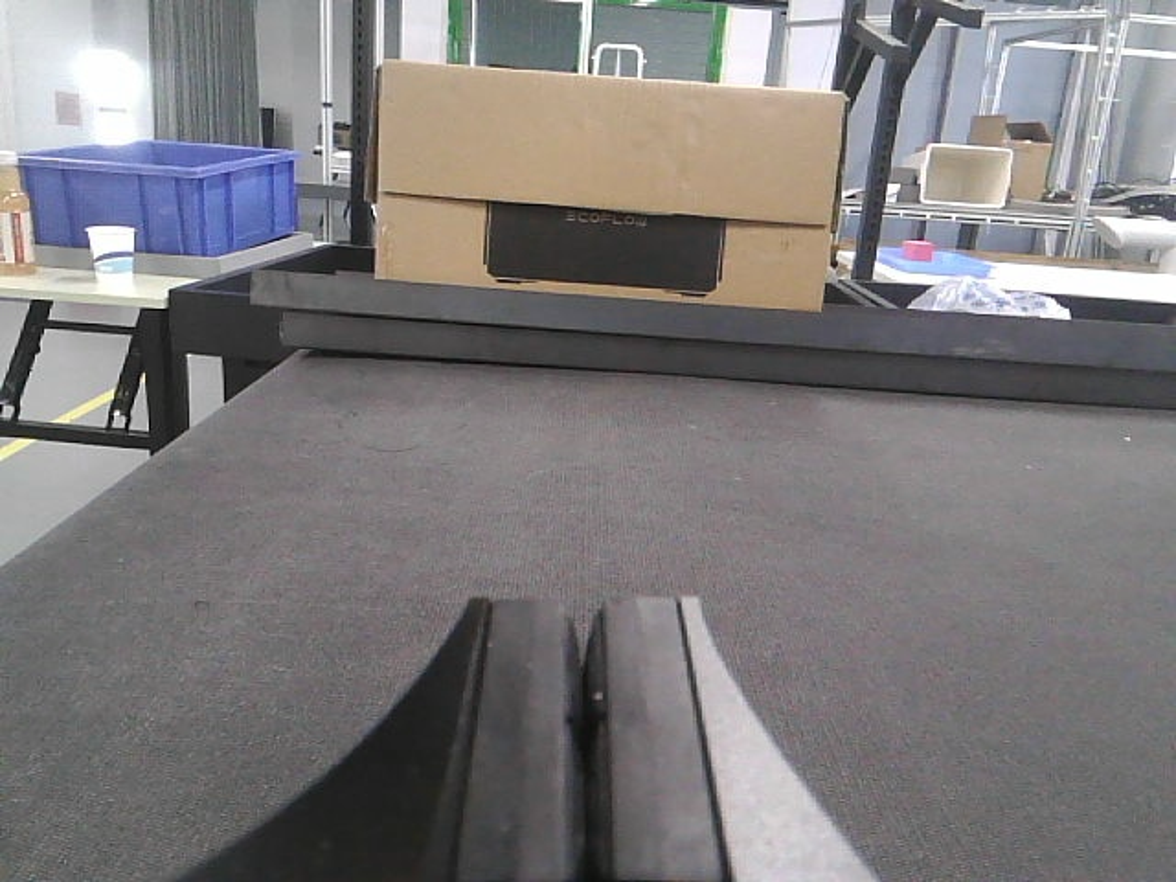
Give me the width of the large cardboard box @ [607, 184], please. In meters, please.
0.206 meters
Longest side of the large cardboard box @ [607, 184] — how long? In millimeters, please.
450 millimeters
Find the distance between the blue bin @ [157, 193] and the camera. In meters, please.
1.392 meters
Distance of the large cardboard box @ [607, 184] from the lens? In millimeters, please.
885 millimeters
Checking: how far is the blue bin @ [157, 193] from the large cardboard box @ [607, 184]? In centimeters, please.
83.4 centimeters
